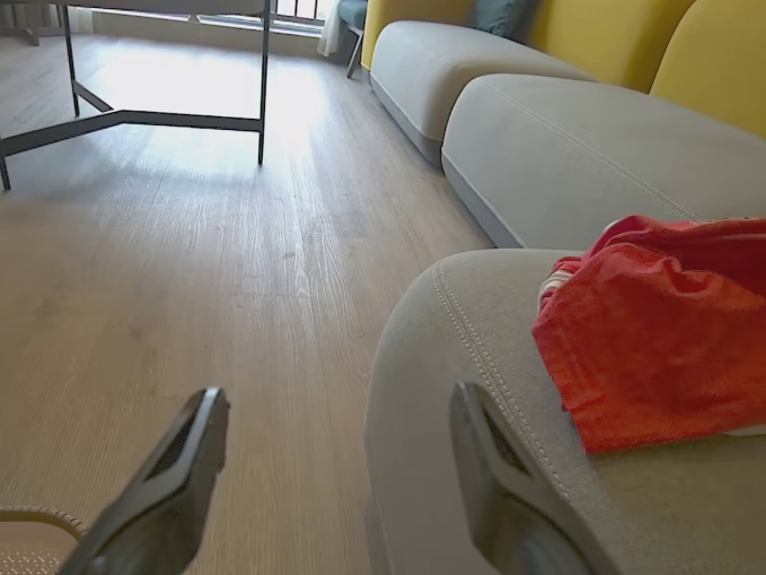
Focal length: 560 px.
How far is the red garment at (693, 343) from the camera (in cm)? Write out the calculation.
Actual size: about 10.9 cm
Endpoints: (675, 223), (708, 435)
Size in pixels = sqrt((708 - 675)^2 + (435 - 223)^2) = 215 px
Distance = focal length * actual size / size in pixels = 560 * 10.9 / 215 = 28.4 cm
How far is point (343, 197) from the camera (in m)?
1.53
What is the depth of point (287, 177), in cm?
161.1
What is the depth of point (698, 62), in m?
1.50
